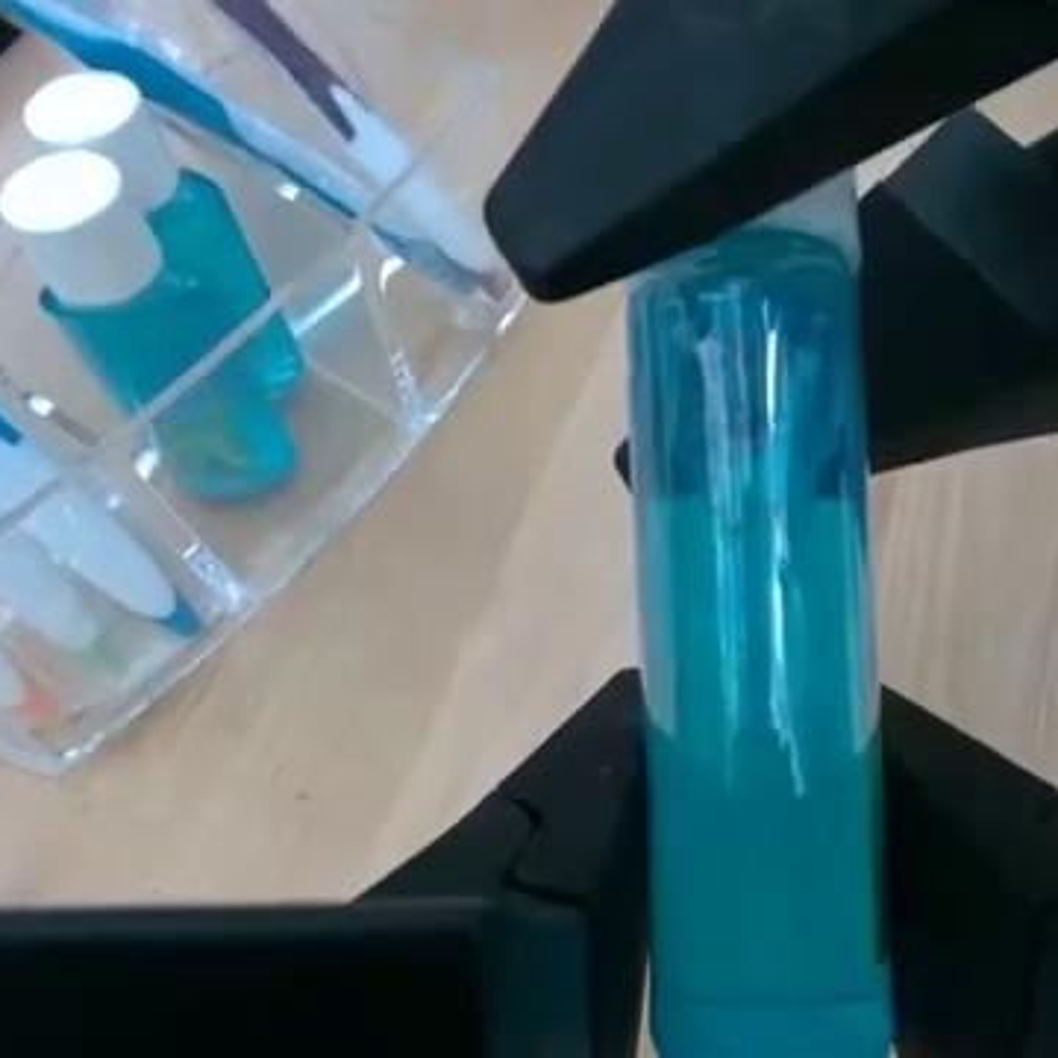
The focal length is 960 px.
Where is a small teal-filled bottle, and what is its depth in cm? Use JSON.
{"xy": [148, 318], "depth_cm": 19.8}
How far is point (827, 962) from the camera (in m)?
0.070
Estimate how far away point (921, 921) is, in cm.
7.8
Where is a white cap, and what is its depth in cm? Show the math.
Pixel: (89, 236)
Edge pixels: (30, 257), (128, 203)
Apparent size = √((128 − 30)² + (257 − 203)²) = 112 px
Physical size ≈ 2.2 cm
Depth = focal length × physical size / apparent size = 960 × 2.2 / 112 = 18.9 cm
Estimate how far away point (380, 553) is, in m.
0.252
